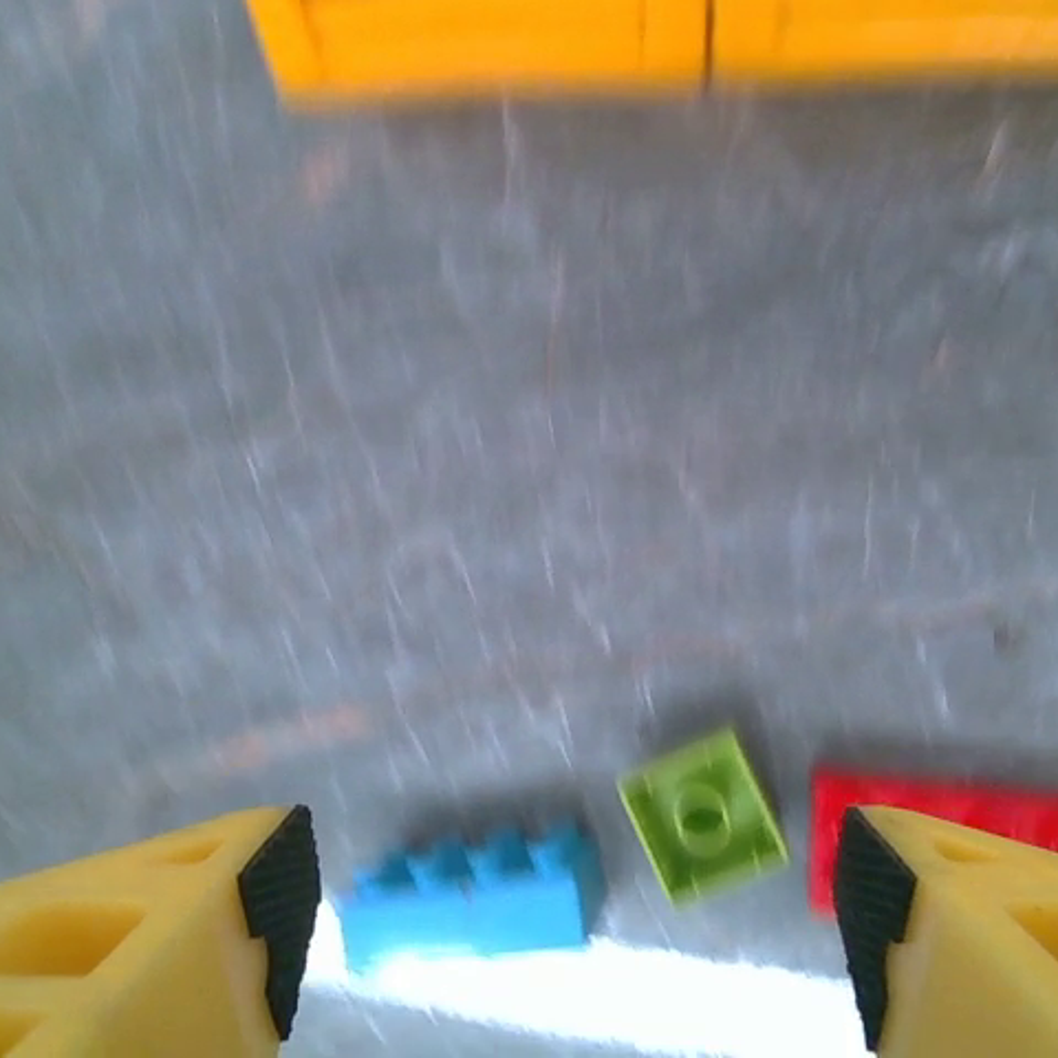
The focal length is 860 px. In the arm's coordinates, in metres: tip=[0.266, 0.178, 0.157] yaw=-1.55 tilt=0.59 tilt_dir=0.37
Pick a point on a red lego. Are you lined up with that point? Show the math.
Red lego: pixel (1052, 821)
Spot straight below the gripper: (693, 701)
Gap right in the image ≈ 0.084 m
Gap up in the image ≈ -0.024 m
Image right, in the arm's axes = (cos(yaw), sin(yaw)) = (cos(-1.55), sin(-1.55)) = (0.021, -1.000)
Image up, in the arm's axes = (-sin(yaw), cos(yaw)) = (1.000, 0.021)
Move = gap right × image right + gap up × image up = 0.084 × (0.021, -1.000) + (-0.024) × (1.000, 0.021) = (-0.022, -0.085) m
Target = tip + move = (0.266, 0.178) + (-0.022, -0.085) = (0.244, 0.093) m
Length of the move = √((-0.022)² + (-0.085)²) = 0.088 m
Lined up (within 0.02 m)? 0.088 ≥ 0.02, so no
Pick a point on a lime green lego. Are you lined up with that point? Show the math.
Lime green lego: pixel (704, 821)
Spot straight below the gripper: (693, 701)
Gap right in the image ≈ 0.004 m
Gap up in the image ≈ -0.027 m
Image right, in the arm's axes = (cos(yaw), sin(yaw)) = (cos(-1.55), sin(-1.55)) = (0.021, -1.000)
Image up, in the arm's axes = (-sin(yaw), cos(yaw)) = (1.000, 0.021)
Move = gap right × image right + gap up × image up = 0.004 × (0.021, -1.000) + (-0.027) × (1.000, 0.021) = (-0.027, -0.005) m
Target = tip + move = (0.266, 0.178) + (-0.027, -0.005) = (0.239, 0.173) m
Length of the move = √((-0.027)² + (-0.005)²) = 0.027 m
Lined up (within 0.02 m)? 0.027 ≥ 0.02, so no
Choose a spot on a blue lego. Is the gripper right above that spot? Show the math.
Blue lego: pixel (503, 893)
Spot straight below the gripper: (693, 701)
Gap right in the image ≈ -0.044 m
Gap up in the image ≈ -0.043 m
Image right, in the arm's axes = (cos(yaw), sin(yaw)) = (cos(-1.55), sin(-1.55)) = (0.021, -1.000)
Image up, in the arm's axes = (-sin(yaw), cos(yaw)) = (1.000, 0.021)
Move = gap right × image right + gap up × image up = -0.044 × (0.021, -1.000) + (-0.043) × (1.000, 0.021) = (-0.044, 0.043) m
Target = tip + move = (0.266, 0.178) + (-0.044, 0.043) = (0.222, 0.221) m
Length of the move = √((-0.044)² + 0.043²) = 0.062 m
Lined up (within 0.02 m)? 0.062 ≥ 0.02, so no
